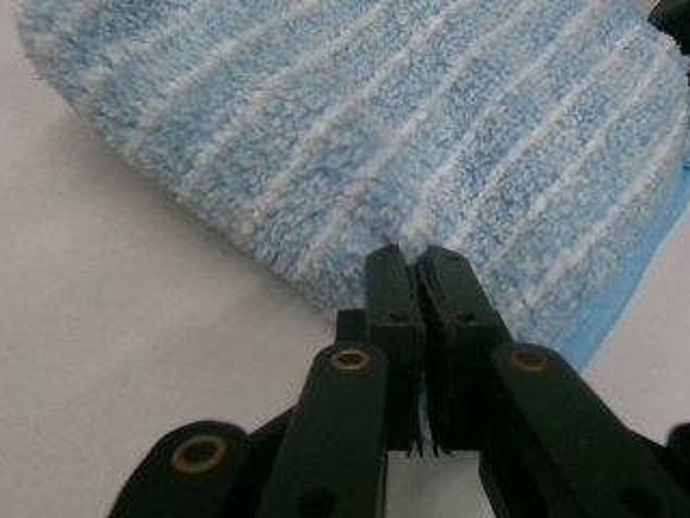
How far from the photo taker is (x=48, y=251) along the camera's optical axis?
11.3 cm

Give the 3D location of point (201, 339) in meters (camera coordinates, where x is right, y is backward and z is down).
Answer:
(-0.033, -0.110, 0.019)

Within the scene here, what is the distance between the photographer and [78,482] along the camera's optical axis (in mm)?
96

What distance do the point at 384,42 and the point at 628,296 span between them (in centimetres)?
9.4

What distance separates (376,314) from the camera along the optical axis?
0.241ft

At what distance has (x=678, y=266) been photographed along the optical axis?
133mm

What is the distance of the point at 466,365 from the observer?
0.231 ft

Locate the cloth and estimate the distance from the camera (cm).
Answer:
(371, 119), 11.5 cm

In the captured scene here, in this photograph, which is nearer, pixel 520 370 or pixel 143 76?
pixel 520 370

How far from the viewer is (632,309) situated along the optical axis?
0.413ft

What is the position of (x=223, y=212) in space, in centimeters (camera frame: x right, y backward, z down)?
(-2.7, -10.4, -1.0)

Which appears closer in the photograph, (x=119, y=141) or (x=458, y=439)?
(x=458, y=439)

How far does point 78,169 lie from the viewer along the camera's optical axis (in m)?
0.122

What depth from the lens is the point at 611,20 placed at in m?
0.136

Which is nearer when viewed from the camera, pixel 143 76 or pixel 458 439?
pixel 458 439

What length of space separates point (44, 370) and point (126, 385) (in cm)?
1.8
